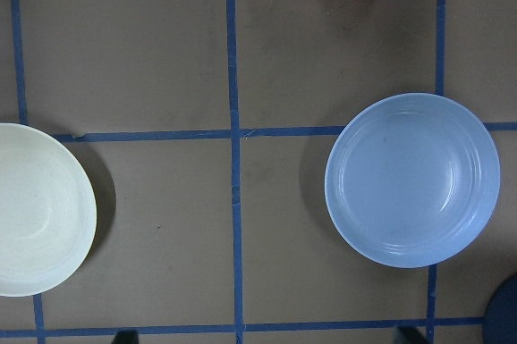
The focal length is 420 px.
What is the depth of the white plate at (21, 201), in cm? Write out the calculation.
Real size ≈ 19.9 cm
Opposite edges: (20, 125), (20, 295)
Apparent size = 295 - 125 = 170 px
Distance = focal length × real size / apparent size = 420 × 19.9 / 170 = 49.2 cm
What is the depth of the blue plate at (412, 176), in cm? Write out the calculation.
Real size ≈ 19.8 cm
Opposite edges: (325, 180), (499, 180)
Apparent size = 499 - 325 = 174 px
Distance = focal length × real size / apparent size = 420 × 19.8 / 174 = 47.8 cm
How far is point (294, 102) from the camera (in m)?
0.486
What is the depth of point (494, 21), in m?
0.475
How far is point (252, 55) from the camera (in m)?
0.480
